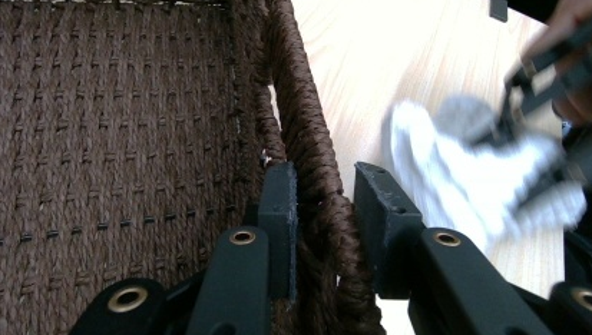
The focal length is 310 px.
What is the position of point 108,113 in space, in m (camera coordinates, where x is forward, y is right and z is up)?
(0.213, -0.129, 0.037)

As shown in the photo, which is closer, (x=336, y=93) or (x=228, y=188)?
(x=228, y=188)

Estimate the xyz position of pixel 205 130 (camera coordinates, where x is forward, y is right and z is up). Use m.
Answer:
(0.221, -0.064, 0.026)

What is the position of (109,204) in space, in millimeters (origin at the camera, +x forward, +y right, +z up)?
(190, -114, -22)

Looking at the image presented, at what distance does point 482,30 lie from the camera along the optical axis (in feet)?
1.122

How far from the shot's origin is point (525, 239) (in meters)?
0.229

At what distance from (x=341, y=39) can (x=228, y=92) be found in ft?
0.421

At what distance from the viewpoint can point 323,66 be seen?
0.894ft

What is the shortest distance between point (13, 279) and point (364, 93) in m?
0.263

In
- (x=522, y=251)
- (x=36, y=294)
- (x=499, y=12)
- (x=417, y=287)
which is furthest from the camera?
(x=499, y=12)

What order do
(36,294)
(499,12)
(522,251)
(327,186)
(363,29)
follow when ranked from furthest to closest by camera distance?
(499,12)
(363,29)
(522,251)
(36,294)
(327,186)

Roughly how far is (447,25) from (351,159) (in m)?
0.220

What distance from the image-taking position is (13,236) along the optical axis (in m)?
0.174

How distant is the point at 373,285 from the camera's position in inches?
3.06

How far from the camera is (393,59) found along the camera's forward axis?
294 mm

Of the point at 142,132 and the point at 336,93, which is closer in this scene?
the point at 142,132

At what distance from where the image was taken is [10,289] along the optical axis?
164 mm

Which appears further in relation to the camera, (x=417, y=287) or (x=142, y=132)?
(x=142, y=132)

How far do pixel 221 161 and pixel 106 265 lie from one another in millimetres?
91

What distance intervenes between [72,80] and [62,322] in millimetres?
157

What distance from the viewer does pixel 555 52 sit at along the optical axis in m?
0.140

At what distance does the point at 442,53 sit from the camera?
0.312 metres

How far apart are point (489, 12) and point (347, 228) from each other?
1.313ft
